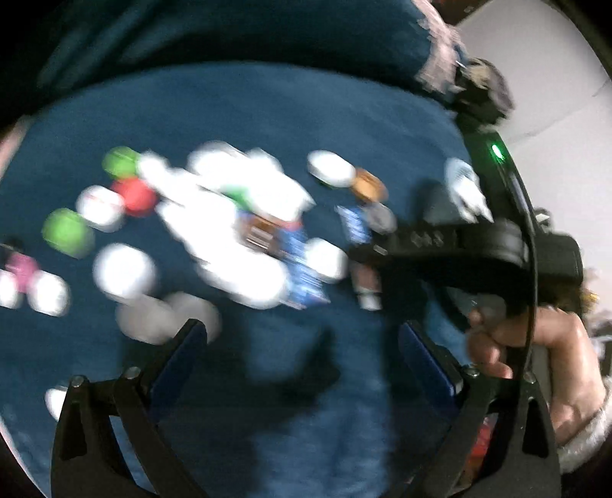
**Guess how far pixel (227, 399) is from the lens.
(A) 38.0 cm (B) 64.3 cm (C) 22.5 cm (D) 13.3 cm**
D

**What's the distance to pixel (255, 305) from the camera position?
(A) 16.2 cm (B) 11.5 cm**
A

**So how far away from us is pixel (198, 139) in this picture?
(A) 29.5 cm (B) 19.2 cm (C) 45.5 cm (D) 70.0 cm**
B

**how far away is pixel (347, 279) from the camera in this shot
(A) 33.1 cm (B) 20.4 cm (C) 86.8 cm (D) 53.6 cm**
B

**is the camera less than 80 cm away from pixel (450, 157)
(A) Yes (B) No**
A

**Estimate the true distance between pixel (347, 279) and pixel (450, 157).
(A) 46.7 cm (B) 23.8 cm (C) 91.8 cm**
A

